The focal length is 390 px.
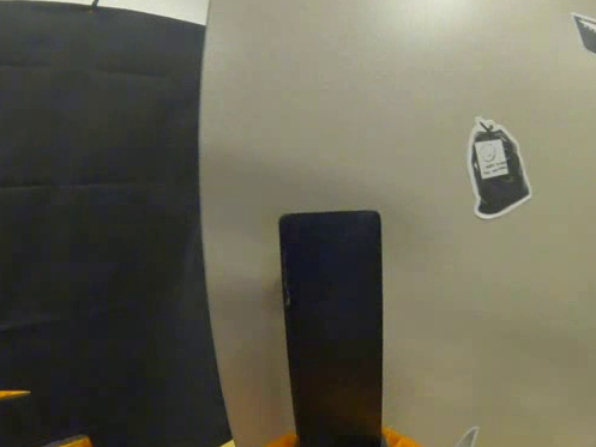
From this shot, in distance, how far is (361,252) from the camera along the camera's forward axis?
102 mm

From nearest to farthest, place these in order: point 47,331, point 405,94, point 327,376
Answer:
1. point 327,376
2. point 405,94
3. point 47,331

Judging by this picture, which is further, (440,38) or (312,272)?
(440,38)

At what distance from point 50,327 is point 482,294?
67.5 cm

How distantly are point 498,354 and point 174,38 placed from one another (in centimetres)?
85.5

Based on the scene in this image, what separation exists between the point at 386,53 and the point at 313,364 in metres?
0.129

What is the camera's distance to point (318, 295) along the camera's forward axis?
0.102m

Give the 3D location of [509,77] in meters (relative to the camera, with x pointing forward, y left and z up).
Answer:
(0.139, -0.089, 0.076)

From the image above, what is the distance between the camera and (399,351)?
13.5 cm

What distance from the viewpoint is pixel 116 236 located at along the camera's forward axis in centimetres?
65.5

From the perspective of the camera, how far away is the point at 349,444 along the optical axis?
104 mm

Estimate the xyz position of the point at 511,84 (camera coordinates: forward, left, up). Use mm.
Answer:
(139, -90, 72)

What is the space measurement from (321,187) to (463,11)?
11.6 cm

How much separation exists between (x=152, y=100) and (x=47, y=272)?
0.415 m

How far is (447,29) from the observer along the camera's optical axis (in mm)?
136

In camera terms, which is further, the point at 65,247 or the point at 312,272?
the point at 65,247

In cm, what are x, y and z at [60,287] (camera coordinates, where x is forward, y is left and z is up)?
(57.0, 41.9, -11.1)

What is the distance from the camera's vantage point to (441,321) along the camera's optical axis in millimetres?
137

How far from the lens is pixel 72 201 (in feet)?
1.941

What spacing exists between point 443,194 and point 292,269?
71 mm

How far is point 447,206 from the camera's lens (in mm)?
137

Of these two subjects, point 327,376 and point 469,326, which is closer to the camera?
point 327,376

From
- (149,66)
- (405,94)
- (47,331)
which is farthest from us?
(149,66)
